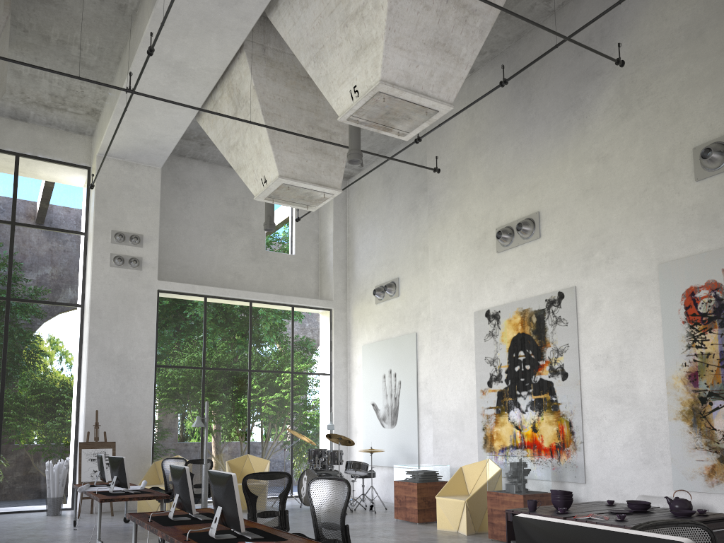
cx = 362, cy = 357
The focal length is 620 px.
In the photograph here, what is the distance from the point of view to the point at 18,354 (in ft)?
86.5

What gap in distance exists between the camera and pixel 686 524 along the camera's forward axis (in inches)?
113

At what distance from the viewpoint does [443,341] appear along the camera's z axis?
1241cm

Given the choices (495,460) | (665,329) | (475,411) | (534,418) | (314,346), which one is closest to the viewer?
(665,329)

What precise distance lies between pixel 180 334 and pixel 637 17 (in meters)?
27.4

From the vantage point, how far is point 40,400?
2491 cm

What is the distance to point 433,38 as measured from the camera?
775cm

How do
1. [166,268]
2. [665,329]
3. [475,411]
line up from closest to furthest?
[665,329] → [475,411] → [166,268]

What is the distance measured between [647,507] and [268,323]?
101ft

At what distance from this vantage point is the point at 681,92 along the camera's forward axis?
27.3 ft

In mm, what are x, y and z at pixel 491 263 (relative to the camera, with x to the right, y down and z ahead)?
(2360, -1728, 11356)

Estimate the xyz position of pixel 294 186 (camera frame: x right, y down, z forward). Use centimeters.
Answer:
(-115, -292, 1056)

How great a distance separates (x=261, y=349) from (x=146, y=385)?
818 inches

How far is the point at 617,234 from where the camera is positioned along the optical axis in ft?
29.7

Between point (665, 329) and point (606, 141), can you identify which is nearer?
point (665, 329)

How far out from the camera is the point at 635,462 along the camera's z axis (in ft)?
28.2

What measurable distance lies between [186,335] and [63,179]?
365 inches

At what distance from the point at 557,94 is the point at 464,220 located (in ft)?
9.15

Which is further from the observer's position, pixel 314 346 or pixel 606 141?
pixel 314 346

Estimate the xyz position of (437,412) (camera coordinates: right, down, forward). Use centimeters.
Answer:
(151, 110, 1245)

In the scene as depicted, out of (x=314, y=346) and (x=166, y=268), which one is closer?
(x=166, y=268)

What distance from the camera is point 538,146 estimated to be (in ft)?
34.5

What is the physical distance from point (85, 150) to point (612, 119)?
37.7ft
